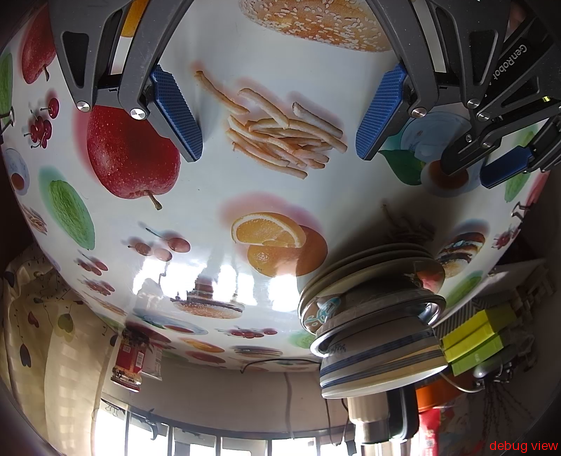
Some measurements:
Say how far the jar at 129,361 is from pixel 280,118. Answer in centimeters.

47.1 cm.

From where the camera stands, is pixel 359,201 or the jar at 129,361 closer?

Pixel 359,201.

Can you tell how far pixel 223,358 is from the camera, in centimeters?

40.1 cm.

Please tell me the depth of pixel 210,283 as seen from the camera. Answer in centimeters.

19.9 cm.

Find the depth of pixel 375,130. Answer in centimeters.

8.7 cm.

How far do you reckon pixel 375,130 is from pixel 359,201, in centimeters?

6.5 cm.

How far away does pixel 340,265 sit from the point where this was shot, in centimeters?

15.9 cm.

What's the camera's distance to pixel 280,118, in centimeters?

10.8 cm.

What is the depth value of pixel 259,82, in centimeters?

9.5 cm.

